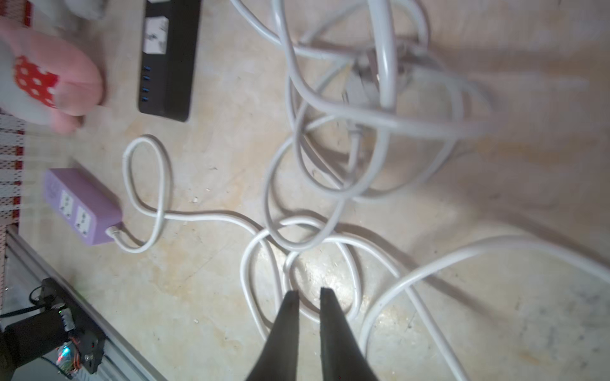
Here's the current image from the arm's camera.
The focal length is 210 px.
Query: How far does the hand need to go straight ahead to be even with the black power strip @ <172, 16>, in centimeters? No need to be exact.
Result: about 21 cm
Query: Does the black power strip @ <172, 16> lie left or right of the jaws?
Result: left
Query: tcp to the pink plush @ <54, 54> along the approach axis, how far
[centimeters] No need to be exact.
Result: about 25 cm
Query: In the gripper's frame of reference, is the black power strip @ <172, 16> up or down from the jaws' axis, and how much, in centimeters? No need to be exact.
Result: up 14 cm
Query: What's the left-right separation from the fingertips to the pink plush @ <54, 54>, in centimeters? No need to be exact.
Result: left 33 cm
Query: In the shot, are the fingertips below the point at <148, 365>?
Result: no
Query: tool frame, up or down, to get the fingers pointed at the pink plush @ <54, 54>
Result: up
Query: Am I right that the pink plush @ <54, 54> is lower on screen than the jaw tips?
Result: no
